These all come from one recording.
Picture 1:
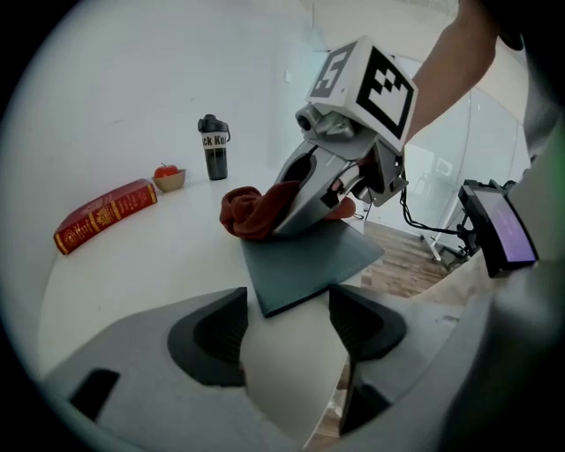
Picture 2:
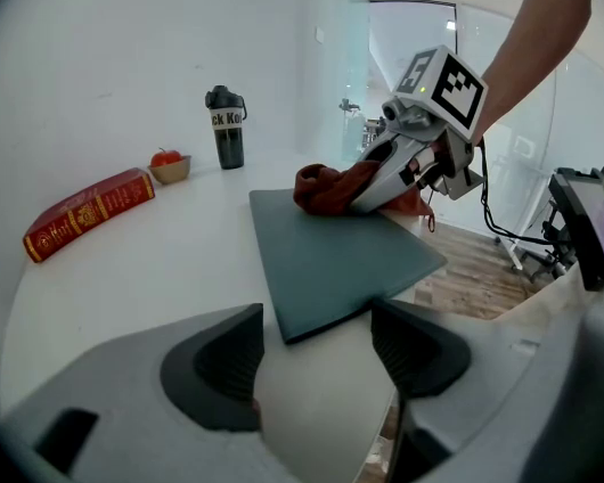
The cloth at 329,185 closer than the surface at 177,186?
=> yes
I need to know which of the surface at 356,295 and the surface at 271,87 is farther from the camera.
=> Comparing how far the surface at 356,295 and the surface at 271,87 are from the camera, the farther is the surface at 271,87.
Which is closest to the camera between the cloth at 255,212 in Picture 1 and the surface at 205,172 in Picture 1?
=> For the cloth at 255,212 in Picture 1 versus the surface at 205,172 in Picture 1, closer to the camera is the cloth at 255,212 in Picture 1.
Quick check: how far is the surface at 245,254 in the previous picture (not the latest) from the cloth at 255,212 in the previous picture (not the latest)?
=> In the real scene, the surface at 245,254 in the previous picture (not the latest) and the cloth at 255,212 in the previous picture (not the latest) are separated by 48 mm, point to point.
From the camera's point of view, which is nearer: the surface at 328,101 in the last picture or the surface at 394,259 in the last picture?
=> In the comparison between the surface at 328,101 in the last picture and the surface at 394,259 in the last picture, the closer to the camera is the surface at 394,259 in the last picture.
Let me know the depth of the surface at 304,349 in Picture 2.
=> The camera depth at the surface at 304,349 in Picture 2 is 96 mm.
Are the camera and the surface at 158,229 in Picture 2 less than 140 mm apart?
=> no
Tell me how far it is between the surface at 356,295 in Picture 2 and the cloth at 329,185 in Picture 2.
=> A straight line from the surface at 356,295 in Picture 2 to the cloth at 329,185 in Picture 2 would be 119 mm long.
